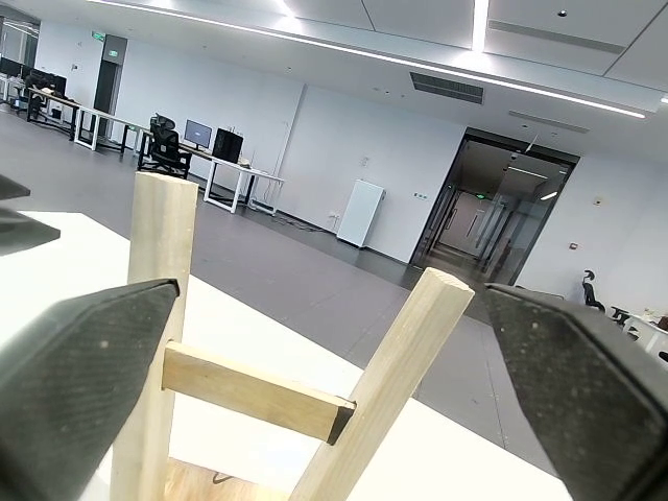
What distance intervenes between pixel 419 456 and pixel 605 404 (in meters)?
0.369

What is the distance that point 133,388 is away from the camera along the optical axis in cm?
7.1

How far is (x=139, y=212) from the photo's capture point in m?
0.160

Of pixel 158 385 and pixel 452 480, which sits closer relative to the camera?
pixel 158 385

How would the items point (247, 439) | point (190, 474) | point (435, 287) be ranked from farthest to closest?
point (247, 439) > point (190, 474) > point (435, 287)

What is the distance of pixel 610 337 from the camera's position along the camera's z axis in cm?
5.7

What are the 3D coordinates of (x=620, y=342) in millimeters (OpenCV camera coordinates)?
(51, 13, 56)

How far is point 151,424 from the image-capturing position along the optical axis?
18.7cm

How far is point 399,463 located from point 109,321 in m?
0.363

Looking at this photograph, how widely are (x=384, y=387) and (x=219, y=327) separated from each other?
0.364m

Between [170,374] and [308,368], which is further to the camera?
[308,368]

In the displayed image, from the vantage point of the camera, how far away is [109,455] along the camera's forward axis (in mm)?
235

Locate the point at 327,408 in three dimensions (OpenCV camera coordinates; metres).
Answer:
(-0.003, 0.081, 0.183)

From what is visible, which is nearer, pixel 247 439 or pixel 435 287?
pixel 435 287

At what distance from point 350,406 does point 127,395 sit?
0.458ft

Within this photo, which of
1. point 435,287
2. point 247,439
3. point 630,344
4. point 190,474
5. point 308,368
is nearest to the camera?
point 630,344

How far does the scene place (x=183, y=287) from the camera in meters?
0.182

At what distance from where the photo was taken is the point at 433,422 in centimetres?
43.6

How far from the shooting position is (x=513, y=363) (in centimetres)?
7.9

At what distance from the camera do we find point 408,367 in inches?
6.80

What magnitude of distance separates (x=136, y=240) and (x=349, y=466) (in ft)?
0.566

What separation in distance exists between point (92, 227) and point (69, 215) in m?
0.071

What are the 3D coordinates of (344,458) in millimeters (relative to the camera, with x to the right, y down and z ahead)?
(7, 112, 186)
